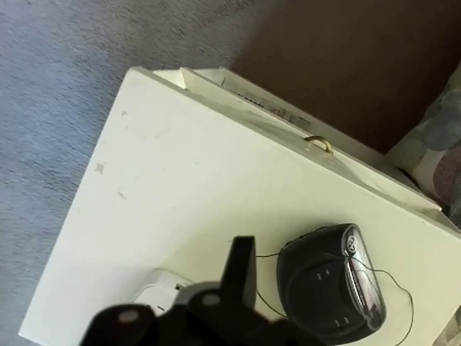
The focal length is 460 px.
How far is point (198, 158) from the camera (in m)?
0.507
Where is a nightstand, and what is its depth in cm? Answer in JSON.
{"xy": [172, 172], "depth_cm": 51.2}
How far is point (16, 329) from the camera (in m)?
1.352
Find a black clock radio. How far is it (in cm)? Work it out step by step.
Pixel: (317, 292)
Edges: (308, 232), (347, 343)
Size in the image = √((347 - 308)² + (343 - 232)²) = 118 px
Physical size ≈ 13.6 cm
Distance from the camera = focal length × physical size / size in the image = 460 × 13.6 / 118 = 53.0 cm
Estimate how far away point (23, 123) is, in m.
1.189
